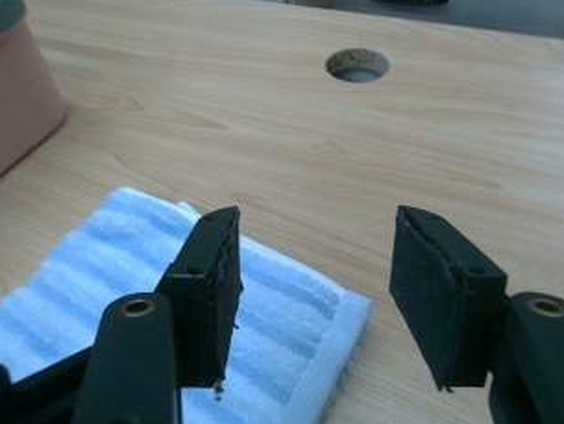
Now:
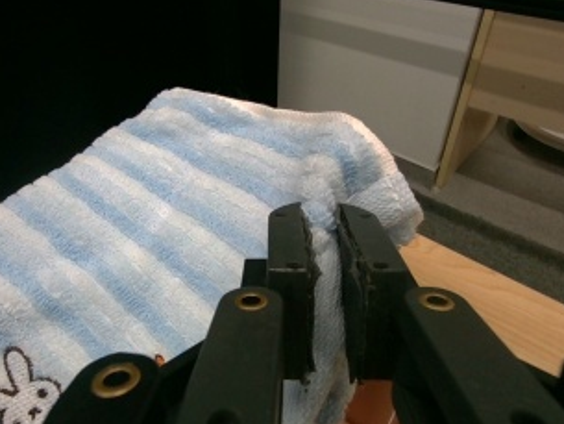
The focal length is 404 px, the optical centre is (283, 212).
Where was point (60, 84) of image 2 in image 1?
out of view
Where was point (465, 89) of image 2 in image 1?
out of view
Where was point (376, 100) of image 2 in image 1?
out of view
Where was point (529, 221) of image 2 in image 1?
hidden
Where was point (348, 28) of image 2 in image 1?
out of view
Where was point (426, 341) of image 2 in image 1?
on the gripper
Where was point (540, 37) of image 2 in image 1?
out of view
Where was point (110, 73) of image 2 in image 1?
out of view
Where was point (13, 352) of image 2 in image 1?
out of view
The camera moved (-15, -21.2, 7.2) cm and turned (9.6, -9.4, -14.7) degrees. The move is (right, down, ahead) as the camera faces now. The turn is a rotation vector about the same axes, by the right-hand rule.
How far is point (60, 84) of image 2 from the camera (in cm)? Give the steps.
Same point in image 1: out of view, so can't triangulate
Estimated depth ≈ 120.4 cm
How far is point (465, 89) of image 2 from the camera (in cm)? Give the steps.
Same point in image 1: out of view, so can't triangulate
Estimated depth ≈ 121.2 cm
